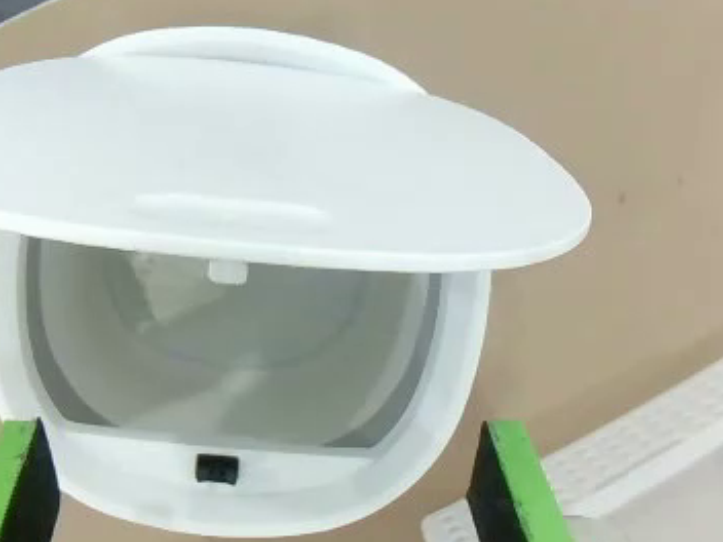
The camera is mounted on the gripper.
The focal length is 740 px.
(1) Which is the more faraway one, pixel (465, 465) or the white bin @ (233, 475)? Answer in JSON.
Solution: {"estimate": "pixel (465, 465)"}
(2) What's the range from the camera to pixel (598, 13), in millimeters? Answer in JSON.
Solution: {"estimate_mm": 326}
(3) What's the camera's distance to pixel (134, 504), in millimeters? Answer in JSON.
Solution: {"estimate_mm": 190}
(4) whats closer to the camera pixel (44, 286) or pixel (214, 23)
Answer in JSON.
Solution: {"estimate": "pixel (44, 286)"}
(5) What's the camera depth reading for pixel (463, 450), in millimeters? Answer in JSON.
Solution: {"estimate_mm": 347}
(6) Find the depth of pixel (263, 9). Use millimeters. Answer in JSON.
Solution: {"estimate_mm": 304}
